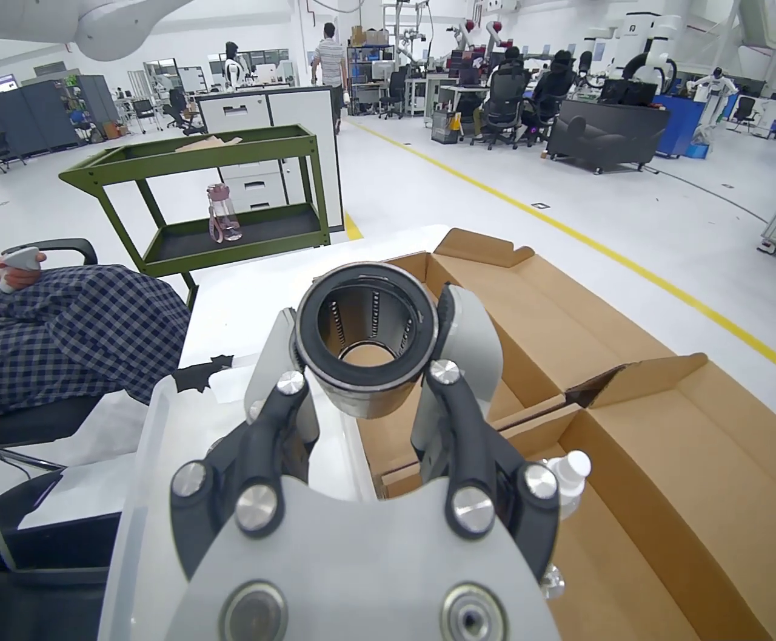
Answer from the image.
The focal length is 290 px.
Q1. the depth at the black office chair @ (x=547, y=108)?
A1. 369.7 cm

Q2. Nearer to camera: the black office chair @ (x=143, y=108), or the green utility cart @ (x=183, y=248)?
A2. the green utility cart

